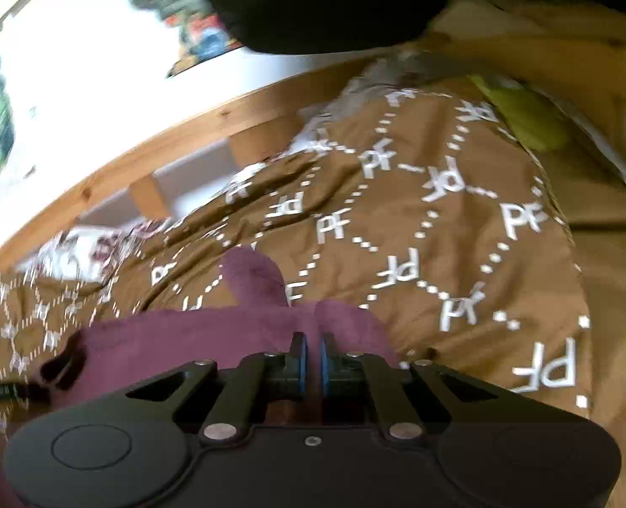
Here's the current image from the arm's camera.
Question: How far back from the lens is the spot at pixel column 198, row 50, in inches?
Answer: Close to 17.4 in.

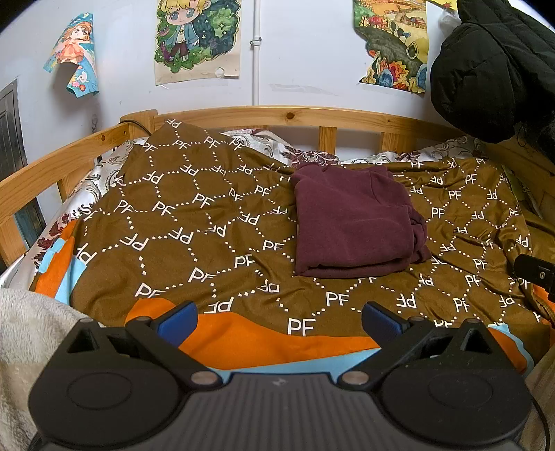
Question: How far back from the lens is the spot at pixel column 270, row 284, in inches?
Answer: Close to 13.3 in.

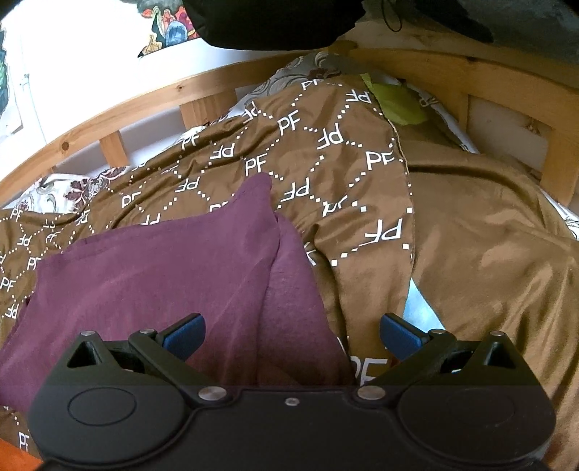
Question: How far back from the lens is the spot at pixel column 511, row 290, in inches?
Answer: Close to 5.1 in.

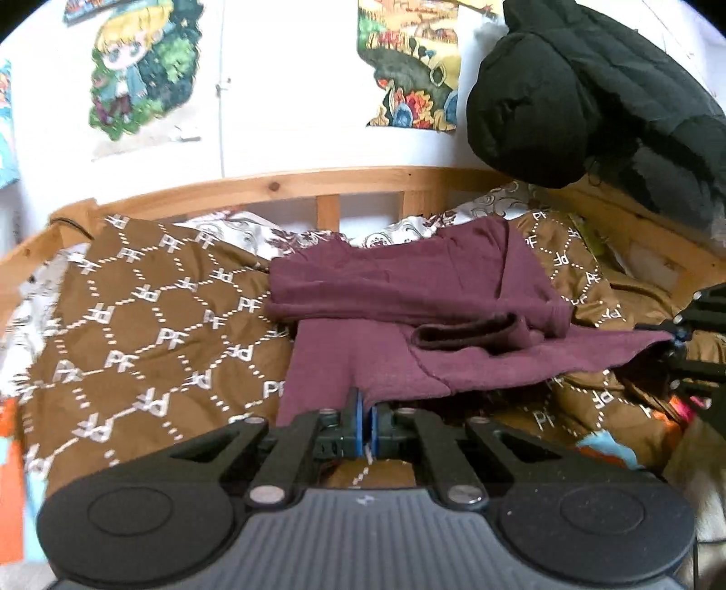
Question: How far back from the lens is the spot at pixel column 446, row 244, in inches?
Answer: Close to 22.7 in.

